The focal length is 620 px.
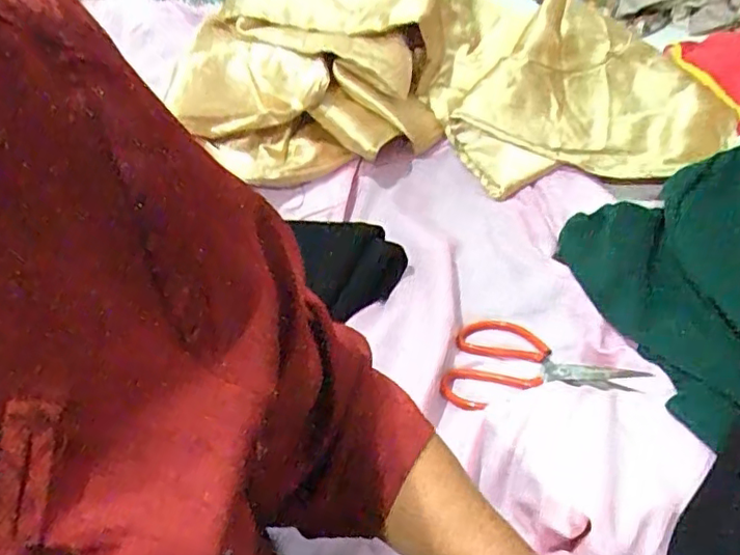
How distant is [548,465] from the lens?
1.665 ft

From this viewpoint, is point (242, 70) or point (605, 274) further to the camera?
point (242, 70)

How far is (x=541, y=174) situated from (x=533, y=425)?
0.384 metres

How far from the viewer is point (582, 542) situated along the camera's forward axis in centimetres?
45.4

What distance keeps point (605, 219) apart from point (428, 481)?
0.480 meters

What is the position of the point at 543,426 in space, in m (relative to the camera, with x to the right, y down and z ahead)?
(0.153, 0.132, 0.537)

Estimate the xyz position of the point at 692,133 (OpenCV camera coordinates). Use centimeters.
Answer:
(40.9, -18.3, 76.8)

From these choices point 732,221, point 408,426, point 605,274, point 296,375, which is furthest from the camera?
point 605,274

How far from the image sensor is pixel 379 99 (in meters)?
0.800

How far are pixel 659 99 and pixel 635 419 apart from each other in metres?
0.469

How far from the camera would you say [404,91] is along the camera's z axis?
82.6 cm

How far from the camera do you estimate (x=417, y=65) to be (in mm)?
860

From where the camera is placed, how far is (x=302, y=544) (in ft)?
1.547

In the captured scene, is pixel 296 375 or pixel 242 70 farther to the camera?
pixel 242 70

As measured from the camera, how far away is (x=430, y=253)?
2.456 ft

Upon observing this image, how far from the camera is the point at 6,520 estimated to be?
17.8cm

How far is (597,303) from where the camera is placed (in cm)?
67.5

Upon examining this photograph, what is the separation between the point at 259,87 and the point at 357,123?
0.146 meters

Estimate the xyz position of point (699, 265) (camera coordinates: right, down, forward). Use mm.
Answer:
(341, -13, 623)

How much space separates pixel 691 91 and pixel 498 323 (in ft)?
1.354

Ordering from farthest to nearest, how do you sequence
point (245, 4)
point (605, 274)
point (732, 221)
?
point (245, 4), point (605, 274), point (732, 221)

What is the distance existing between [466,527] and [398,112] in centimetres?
60.1
